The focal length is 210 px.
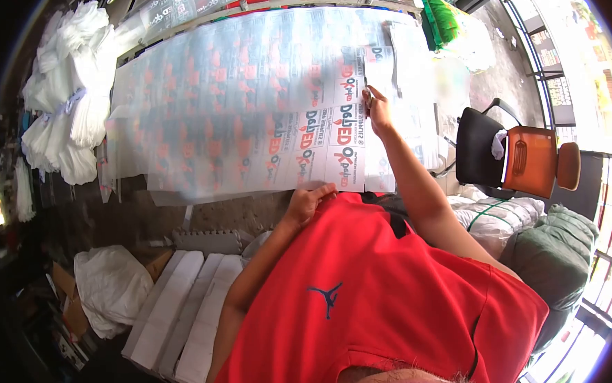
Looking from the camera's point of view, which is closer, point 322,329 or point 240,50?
point 322,329

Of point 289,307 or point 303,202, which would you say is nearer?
point 289,307

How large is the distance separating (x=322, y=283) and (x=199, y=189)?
0.506 m

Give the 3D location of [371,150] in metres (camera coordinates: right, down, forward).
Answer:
(0.202, -0.125, 0.631)

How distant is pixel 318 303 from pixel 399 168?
13.06 inches

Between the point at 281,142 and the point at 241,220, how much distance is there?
1019 mm

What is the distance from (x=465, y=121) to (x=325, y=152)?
1.135 m

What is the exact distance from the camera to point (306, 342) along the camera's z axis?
0.179 metres

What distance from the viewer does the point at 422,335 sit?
137 millimetres

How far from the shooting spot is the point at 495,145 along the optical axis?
0.970 meters

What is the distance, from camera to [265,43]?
552 mm

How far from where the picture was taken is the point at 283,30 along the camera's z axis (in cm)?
54.4

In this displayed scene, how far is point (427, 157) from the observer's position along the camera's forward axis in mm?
621

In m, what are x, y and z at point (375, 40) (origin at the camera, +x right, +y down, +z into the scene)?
(0.225, -0.502, 0.551)

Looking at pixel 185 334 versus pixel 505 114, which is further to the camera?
pixel 505 114

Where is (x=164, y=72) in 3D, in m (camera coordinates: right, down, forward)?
(-0.510, -0.417, 0.545)

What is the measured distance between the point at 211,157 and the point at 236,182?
116 mm

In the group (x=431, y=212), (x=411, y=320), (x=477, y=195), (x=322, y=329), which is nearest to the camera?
(x=411, y=320)

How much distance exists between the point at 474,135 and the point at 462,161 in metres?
0.192

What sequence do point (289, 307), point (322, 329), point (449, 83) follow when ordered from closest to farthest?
point (322, 329)
point (289, 307)
point (449, 83)

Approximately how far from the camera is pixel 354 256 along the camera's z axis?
0.293m

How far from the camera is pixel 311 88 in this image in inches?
22.55

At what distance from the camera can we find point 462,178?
3.667ft
